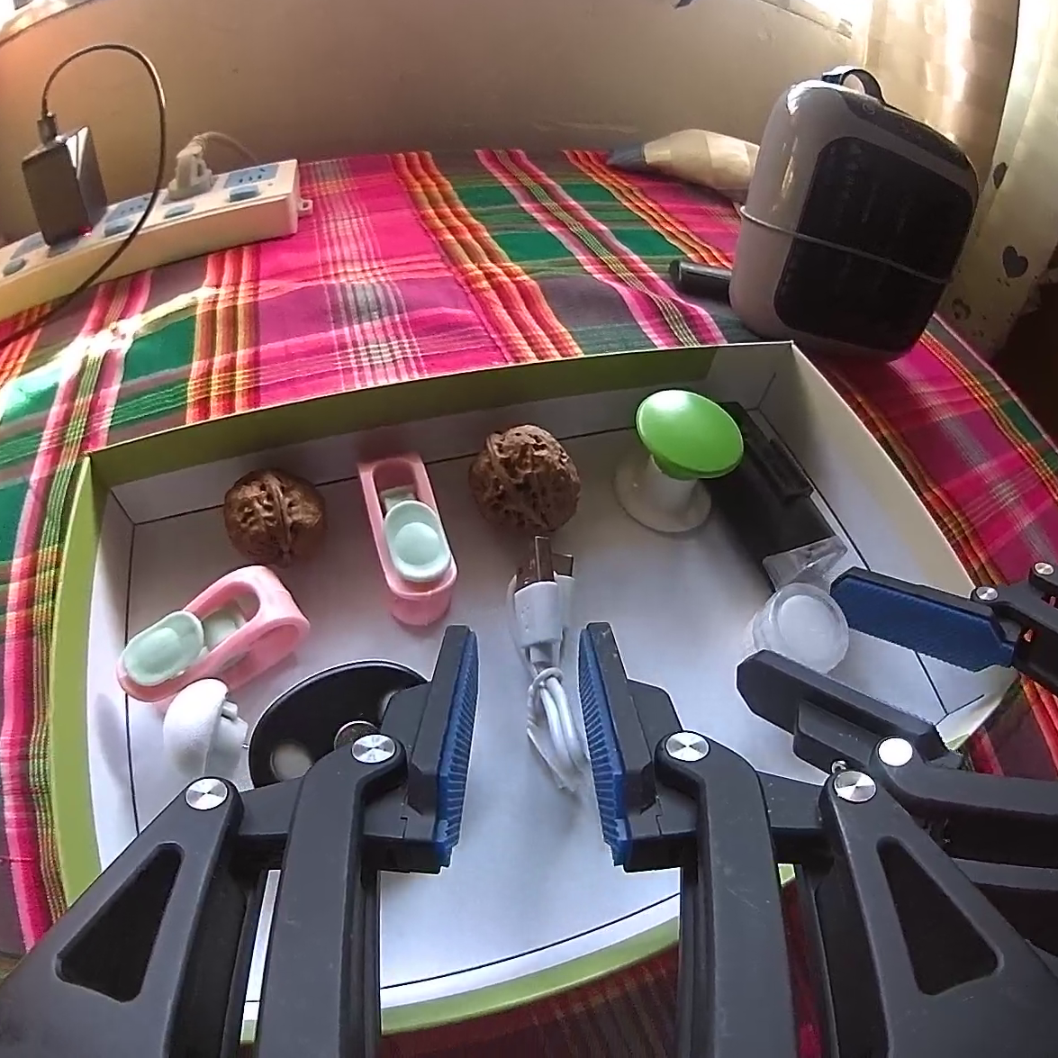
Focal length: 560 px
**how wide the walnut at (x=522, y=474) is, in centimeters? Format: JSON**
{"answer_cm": 2.8}

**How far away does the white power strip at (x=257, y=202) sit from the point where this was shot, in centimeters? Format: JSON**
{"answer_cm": 24.8}

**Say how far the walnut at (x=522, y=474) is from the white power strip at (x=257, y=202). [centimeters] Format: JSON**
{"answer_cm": 23.9}

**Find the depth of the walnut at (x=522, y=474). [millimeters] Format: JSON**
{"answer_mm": 144}

